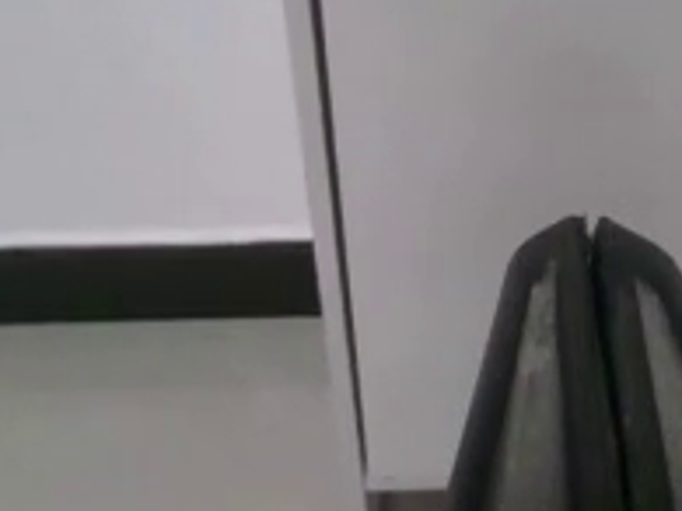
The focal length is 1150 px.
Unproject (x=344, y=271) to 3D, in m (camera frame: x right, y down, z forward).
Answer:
(0.002, 0.005, 0.342)

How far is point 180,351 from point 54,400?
6.3 cm

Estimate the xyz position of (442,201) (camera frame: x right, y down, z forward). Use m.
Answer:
(0.029, -0.015, 0.320)

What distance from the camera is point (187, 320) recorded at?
23.04 inches

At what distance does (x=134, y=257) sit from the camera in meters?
0.56

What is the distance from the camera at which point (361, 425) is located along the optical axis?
1.272ft

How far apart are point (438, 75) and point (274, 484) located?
0.927ft

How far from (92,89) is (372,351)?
21.6cm

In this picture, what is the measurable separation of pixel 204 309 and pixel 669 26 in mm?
342

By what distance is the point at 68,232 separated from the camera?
0.56 meters

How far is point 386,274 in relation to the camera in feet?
1.11

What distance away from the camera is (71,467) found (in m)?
0.54

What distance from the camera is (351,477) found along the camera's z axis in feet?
1.33

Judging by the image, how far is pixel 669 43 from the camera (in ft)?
0.94

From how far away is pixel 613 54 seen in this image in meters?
0.29

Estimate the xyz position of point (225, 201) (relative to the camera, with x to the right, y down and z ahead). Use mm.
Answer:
(-52, -25, 546)
